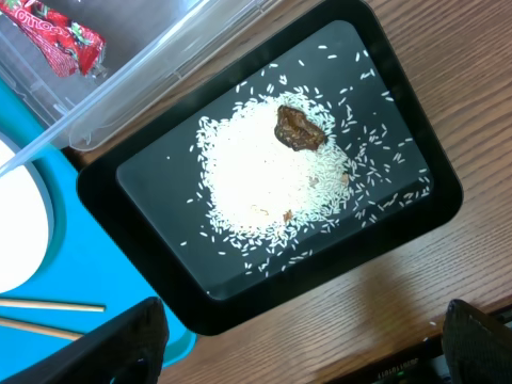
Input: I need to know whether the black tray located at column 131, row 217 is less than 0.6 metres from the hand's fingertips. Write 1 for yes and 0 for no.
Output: 1
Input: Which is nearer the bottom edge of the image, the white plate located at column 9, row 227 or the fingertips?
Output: the fingertips
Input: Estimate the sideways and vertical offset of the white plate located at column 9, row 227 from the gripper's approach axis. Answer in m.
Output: left: 0.291, then down: 0.102
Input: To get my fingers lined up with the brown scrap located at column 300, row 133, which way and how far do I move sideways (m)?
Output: left: 0.004
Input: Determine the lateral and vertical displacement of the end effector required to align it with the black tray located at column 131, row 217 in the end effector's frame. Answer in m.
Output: left: 0.161, then down: 0.085
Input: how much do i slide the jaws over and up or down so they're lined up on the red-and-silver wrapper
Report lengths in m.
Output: left: 0.161, then up: 0.065
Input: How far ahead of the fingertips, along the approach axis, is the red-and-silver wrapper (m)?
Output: 0.182
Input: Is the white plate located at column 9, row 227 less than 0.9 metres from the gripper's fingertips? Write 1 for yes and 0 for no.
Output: 1
